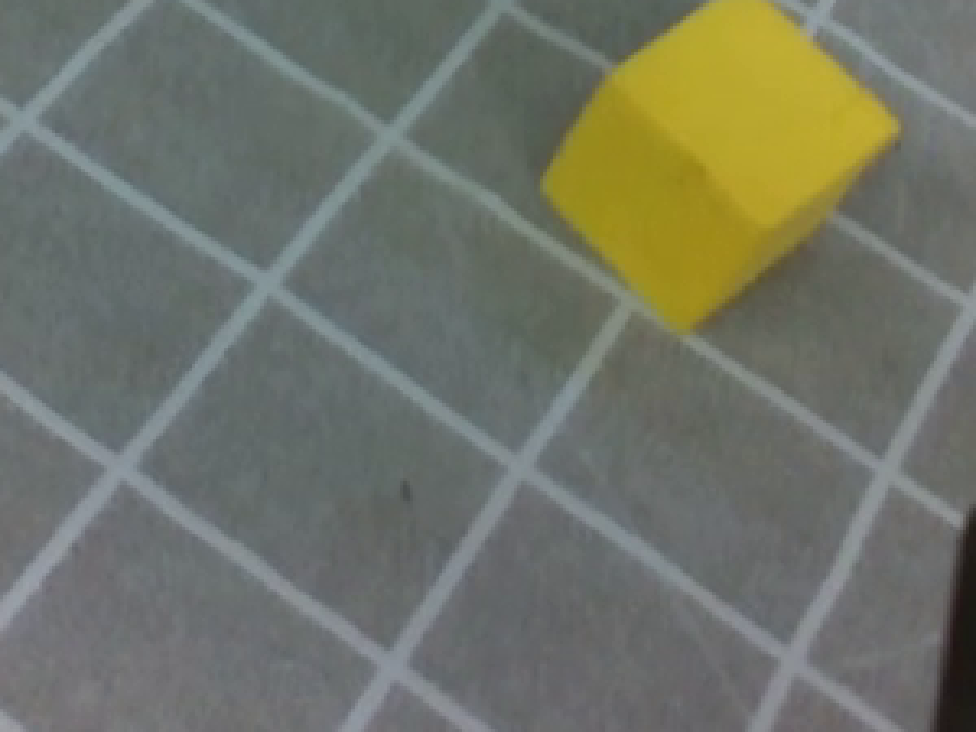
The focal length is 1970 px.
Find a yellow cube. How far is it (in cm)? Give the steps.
Position in the image: (720, 157)
Opposite edges: (603, 260), (817, 46)
Size in pixels = sqrt((817 - 603)^2 + (260 - 46)^2) = 303 px
True size ≈ 4.9 cm
Distance = focal length * true size / size in pixels = 1970 * 4.9 / 303 = 31.9 cm
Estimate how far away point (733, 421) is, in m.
0.320
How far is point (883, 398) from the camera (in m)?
0.330
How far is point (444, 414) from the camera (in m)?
0.309
